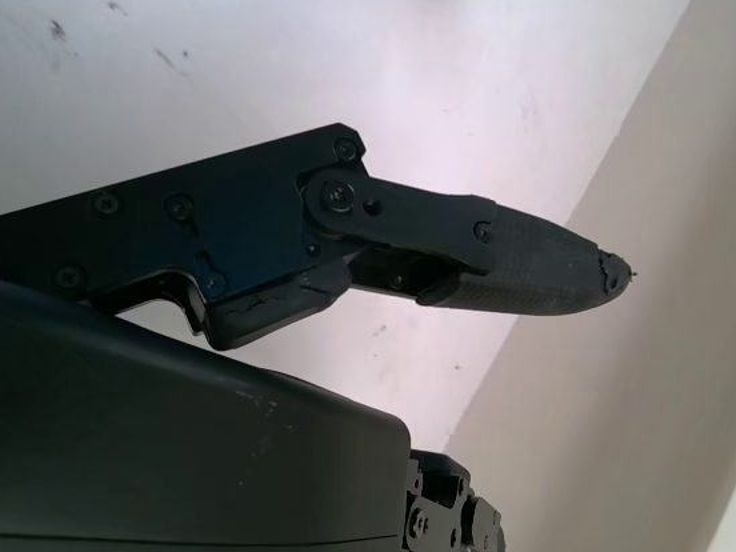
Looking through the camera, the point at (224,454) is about sixty-four millimetres away.
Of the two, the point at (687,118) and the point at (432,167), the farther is the point at (687,118).
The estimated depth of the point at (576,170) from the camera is five hundred two millimetres.
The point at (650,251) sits five hundred thirty-nine millimetres from the camera.
